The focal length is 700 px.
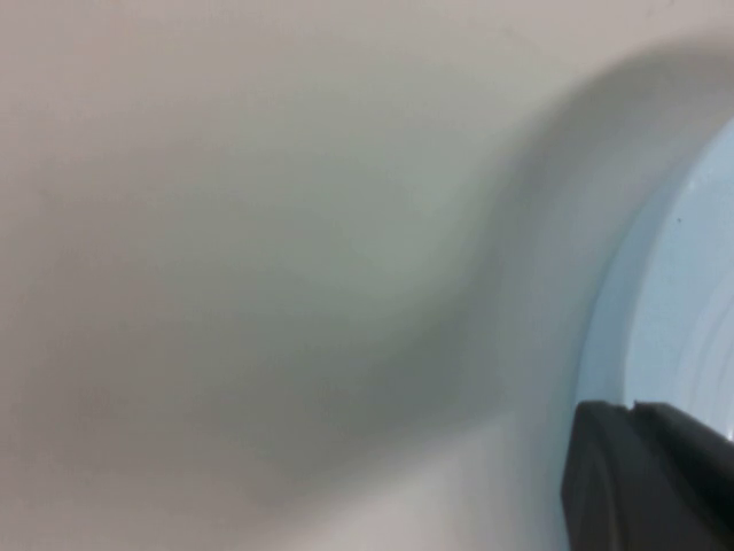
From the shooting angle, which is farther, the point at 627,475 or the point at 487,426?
the point at 487,426

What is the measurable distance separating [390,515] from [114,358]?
0.052 meters

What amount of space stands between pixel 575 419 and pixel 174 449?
6.4 cm

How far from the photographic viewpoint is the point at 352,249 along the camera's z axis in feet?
0.404

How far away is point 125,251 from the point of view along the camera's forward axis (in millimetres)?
107

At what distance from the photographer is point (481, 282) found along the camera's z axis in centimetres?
13.5

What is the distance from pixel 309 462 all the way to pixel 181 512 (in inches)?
0.83

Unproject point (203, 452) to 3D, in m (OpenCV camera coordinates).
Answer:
(-0.026, 0.026, 0.108)

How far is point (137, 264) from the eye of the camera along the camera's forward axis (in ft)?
0.352

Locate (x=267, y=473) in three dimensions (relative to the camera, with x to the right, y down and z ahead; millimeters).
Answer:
(-16, 31, 112)

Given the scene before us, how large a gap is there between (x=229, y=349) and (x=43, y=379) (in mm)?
27

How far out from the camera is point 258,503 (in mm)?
110

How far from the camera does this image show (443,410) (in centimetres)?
12.7

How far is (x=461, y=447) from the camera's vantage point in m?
0.128

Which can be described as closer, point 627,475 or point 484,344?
point 627,475

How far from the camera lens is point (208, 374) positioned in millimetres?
110

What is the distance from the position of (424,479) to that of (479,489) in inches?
0.46

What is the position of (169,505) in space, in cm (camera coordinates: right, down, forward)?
(-3.0, 3.3, 10.5)

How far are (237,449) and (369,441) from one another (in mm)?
23

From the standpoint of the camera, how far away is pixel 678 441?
101 millimetres
